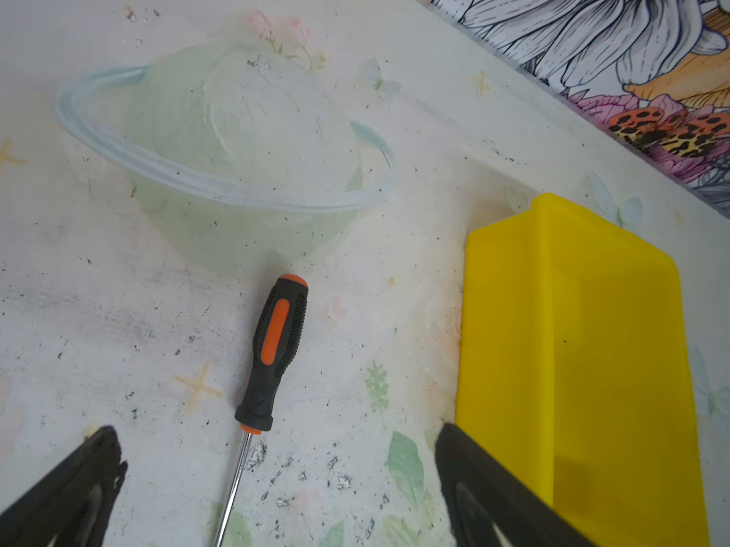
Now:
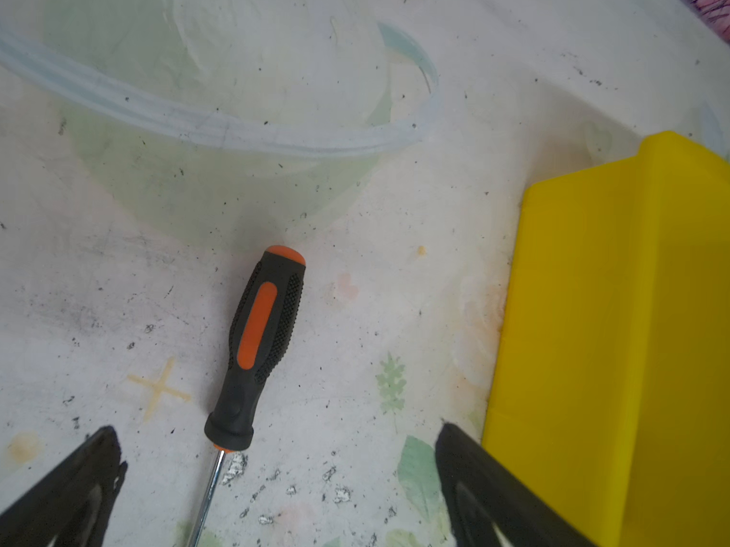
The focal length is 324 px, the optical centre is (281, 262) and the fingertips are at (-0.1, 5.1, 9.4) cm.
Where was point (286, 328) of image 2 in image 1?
[296, 333]
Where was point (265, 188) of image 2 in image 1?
[275, 235]
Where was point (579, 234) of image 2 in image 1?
[503, 265]
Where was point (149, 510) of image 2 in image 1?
[189, 490]
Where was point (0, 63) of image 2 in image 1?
[93, 150]
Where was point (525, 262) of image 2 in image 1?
[471, 290]
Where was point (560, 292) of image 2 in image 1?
[495, 309]
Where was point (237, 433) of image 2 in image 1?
[261, 416]
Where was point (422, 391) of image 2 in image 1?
[402, 393]
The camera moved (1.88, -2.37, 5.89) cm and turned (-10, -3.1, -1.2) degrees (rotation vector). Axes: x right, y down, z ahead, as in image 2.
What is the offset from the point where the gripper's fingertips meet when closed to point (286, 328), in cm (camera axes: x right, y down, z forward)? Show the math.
Same point in image 1: (296, 333)
Lens distortion: small
Without the rotation = (296, 333) rotated by (10, 3.1, 1.2) degrees = (312, 276)
Disparity in y = 276 − 328 = -52 px
Pixels from centre = 276 − 262 = 14 px
Depth = (focal length × move down − pixels from centre × move ahead) ÷ disparity = (324 × (-2.37) − 14 × 5.89) ÷ (-52) = (-767.88 − 82.46) ÷ (-52) = -850.34 ÷ (-52) = 16.4 cm
Right of the camera ≈ 0.3 cm
Down from the camera ≈ 3.1 cm
Offset = (right, down, depth) − fingertips = (0.3, 3.1, 16.4) − (-0.1, 5.1, 9.4) = (0.4, -2.0, 7.0) cm
Between the fingers? no
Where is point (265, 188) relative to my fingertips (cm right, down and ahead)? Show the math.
Same point in image 1: (275, 235)
Lens distortion: small
Without the rotation = (275, 235) rotated by (10, 3.1, 1.2) degrees = (294, 177)
Disparity in x = 294 − 265 = 29 px
Pixels from centre = 294 − 281 = 13 px
Depth = (focal length × move right − pixels from centre × move ahead) ÷ disparity = (324 × 1.88 − 13 × 5.89) ÷ 29 = (609.12 − 76.57) ÷ 29 = 532.55 ÷ 29 = 18.4 cm
Right of the camera ≈ -0.9 cm
Down from the camera ≈ -3.9 cm
Offset = (right, down, depth) − fingertips = (-0.9, -3.9, 18.4) − (-0.1, 5.1, 9.4) = (-0.8, -9.0, 9.0) cm
Between the fingers? no
